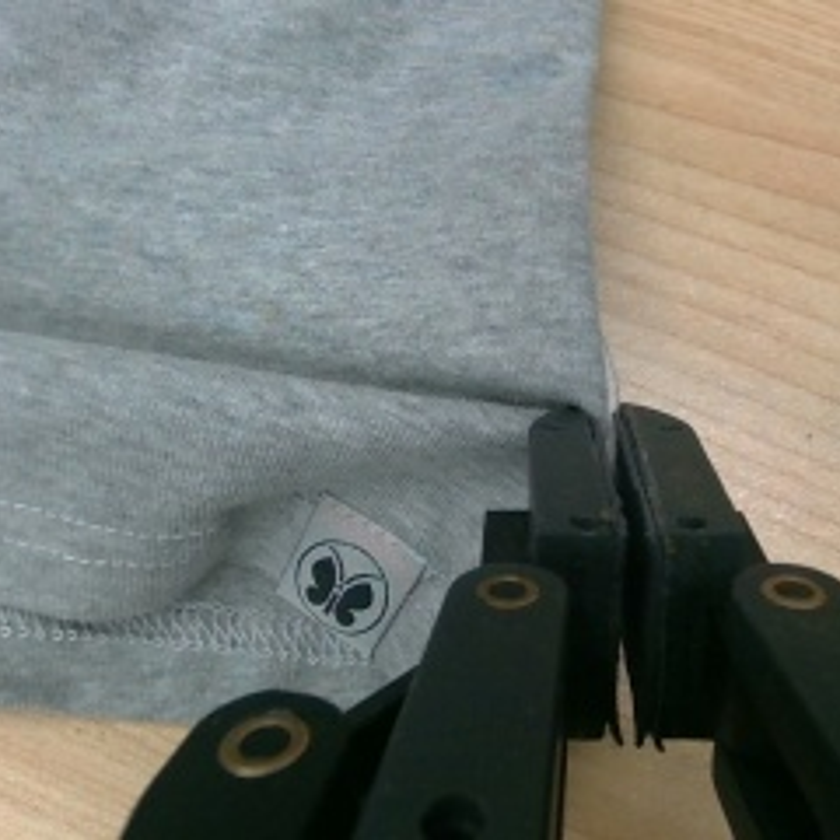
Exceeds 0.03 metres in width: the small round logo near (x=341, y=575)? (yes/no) No
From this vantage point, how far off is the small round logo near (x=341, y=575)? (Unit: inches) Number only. 4.4
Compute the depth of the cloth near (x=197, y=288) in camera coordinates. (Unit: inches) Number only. 5.0
